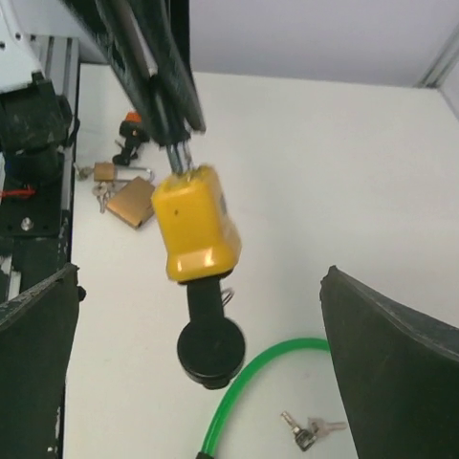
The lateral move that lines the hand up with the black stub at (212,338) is 0.4 cm to the right.
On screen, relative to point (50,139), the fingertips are lower.
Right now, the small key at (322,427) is 35.7 cm from the gripper tips.
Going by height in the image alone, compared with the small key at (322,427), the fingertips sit higher.
